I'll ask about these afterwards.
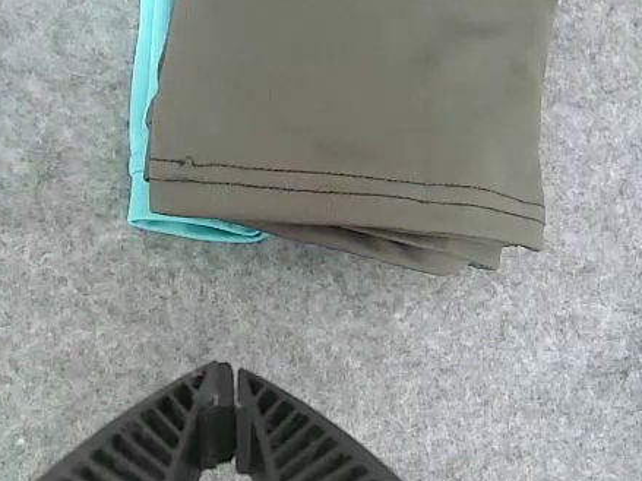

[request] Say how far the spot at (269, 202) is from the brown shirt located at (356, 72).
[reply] 0.060 meters
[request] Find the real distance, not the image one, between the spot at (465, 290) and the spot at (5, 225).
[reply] 0.192 meters
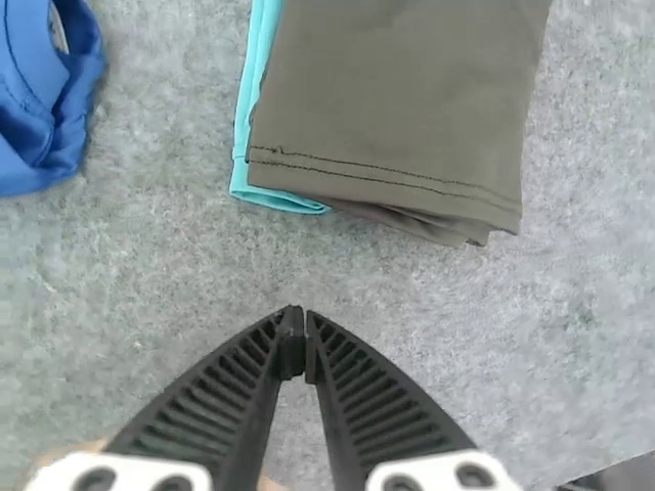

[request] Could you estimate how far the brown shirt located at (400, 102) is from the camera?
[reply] 0.237 meters
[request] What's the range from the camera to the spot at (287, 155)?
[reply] 0.214 meters
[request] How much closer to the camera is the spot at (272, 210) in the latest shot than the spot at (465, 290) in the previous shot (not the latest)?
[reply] 0.039 meters
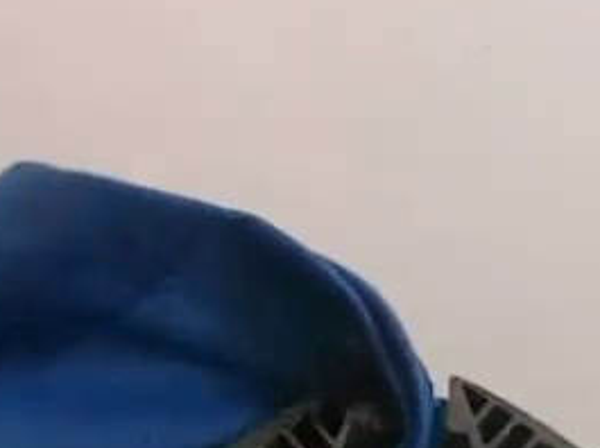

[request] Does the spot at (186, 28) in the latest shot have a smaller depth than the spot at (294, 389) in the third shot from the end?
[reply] No
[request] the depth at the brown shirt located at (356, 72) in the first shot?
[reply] 0.244 meters
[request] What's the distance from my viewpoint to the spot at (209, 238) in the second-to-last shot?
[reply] 0.245 meters
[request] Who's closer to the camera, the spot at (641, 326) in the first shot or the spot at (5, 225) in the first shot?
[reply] The spot at (5, 225) in the first shot
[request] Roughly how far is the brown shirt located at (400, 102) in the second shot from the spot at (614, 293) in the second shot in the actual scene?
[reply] 0.213 meters
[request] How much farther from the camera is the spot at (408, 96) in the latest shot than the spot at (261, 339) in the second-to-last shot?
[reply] 0.270 meters
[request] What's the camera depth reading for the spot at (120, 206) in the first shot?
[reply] 0.254 meters
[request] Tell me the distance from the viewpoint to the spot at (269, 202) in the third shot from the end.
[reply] 0.224 meters
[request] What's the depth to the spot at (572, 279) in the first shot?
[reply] 0.313 meters
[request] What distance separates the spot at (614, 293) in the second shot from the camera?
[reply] 0.325 meters
